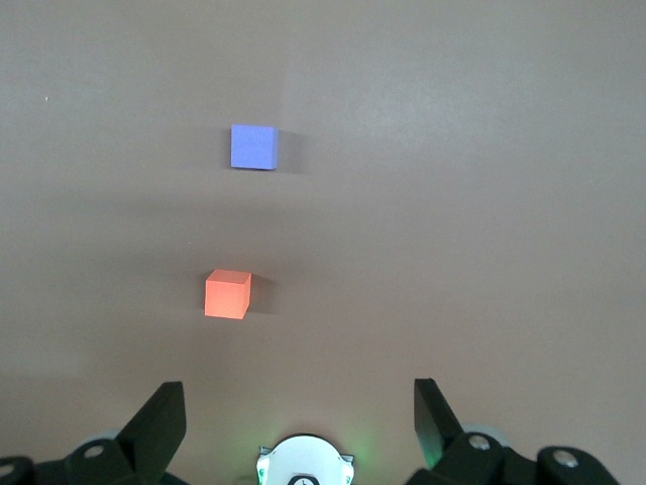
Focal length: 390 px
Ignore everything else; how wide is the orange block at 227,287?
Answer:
About 6.7 cm, judging by the image.
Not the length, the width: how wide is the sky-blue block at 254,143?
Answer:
It measures about 6.6 cm.
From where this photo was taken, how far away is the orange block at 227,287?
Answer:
Looks like 61.6 cm.
